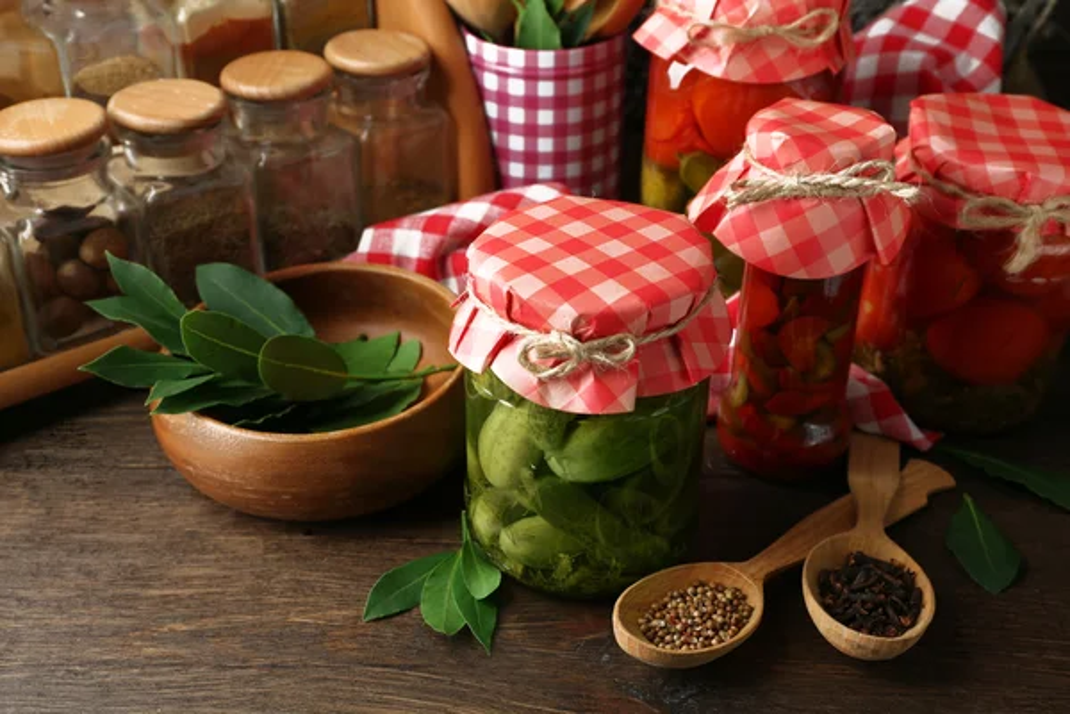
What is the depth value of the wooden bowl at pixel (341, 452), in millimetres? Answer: 711mm
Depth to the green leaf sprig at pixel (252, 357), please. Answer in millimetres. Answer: 737mm
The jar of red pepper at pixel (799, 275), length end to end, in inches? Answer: 5.5in
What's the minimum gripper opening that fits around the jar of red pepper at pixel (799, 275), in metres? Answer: 0.078m
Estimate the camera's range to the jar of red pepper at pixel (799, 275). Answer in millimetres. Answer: 702mm
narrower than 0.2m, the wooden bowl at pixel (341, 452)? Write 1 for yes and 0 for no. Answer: 1
